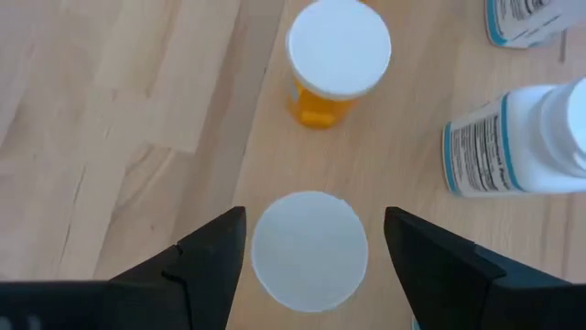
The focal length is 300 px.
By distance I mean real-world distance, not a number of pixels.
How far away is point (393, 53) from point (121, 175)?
21.4 centimetres

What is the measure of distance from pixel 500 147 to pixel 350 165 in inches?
3.12

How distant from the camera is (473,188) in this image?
170 millimetres

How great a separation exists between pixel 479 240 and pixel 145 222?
0.746ft

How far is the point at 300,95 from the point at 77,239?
0.622 ft

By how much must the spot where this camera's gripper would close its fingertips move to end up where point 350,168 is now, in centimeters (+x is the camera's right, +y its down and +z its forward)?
(2.6, -1.8, 7.8)

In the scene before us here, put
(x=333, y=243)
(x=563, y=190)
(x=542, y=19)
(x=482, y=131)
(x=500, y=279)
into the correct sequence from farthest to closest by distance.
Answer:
(x=542, y=19)
(x=482, y=131)
(x=563, y=190)
(x=333, y=243)
(x=500, y=279)

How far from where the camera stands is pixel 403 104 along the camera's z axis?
0.196 m

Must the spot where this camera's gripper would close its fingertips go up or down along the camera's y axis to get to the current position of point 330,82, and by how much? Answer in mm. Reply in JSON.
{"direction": "up", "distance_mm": 56}

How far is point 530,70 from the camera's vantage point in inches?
8.07

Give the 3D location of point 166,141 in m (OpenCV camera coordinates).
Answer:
(-0.096, -0.020, 0.223)

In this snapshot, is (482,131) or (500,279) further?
(482,131)

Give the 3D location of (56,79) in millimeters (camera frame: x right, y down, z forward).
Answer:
(-181, -68, 224)

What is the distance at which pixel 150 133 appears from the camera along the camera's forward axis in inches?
8.77

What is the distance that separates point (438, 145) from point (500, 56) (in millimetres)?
83

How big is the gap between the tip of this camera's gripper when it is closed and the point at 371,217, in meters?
0.084

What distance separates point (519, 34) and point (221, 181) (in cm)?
22.8

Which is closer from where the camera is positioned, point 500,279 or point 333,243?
point 500,279

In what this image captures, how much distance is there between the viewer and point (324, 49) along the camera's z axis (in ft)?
0.426

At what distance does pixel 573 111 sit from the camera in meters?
0.113

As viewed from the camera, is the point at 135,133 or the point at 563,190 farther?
the point at 135,133

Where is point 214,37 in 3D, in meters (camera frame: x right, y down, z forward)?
(-0.063, -0.106, 0.238)

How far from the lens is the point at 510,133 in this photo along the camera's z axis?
0.137 meters

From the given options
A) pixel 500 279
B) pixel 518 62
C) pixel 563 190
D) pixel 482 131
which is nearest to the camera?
pixel 500 279

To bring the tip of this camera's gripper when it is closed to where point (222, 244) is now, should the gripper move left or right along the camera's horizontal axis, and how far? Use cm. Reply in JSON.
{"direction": "left", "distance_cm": 2.9}

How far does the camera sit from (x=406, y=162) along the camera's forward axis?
0.623 feet

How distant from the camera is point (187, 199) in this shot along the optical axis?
0.715ft
